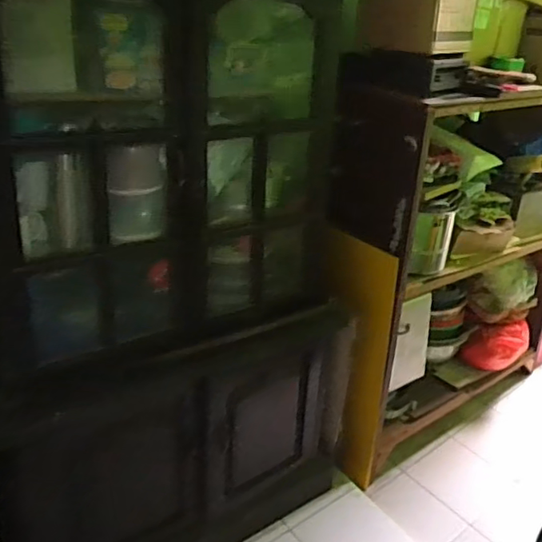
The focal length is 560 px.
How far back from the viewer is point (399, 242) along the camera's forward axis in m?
1.798

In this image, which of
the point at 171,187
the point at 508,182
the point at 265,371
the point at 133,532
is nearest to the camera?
the point at 171,187

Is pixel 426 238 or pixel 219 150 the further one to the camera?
pixel 426 238

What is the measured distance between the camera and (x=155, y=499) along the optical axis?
174.9cm

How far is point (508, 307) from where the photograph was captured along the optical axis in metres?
2.549

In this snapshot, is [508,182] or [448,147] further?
[508,182]

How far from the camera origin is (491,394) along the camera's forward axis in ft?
8.473

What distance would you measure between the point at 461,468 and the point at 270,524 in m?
0.841

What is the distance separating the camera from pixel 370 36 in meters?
1.608

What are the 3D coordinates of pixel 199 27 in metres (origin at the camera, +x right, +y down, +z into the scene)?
(-0.175, -0.596, 1.361)

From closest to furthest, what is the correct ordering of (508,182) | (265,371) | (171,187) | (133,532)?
(171,187), (133,532), (265,371), (508,182)

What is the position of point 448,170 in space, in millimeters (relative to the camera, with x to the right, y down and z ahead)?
(603, -342, 1853)

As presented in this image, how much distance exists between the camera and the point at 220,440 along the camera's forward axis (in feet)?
6.085

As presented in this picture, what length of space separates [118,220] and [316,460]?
114.6 centimetres

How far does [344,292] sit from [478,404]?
1130 mm

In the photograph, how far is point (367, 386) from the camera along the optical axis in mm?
1997

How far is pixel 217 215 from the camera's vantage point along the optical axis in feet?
5.087

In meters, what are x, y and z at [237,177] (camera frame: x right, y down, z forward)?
(-0.090, -0.258, 1.554)

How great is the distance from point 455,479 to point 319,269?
1.094 m

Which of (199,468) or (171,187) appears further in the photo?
(199,468)

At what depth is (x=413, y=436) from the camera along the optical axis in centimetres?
239.9

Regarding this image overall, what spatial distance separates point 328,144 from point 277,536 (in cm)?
129.8

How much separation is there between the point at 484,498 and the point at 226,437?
1.078 meters
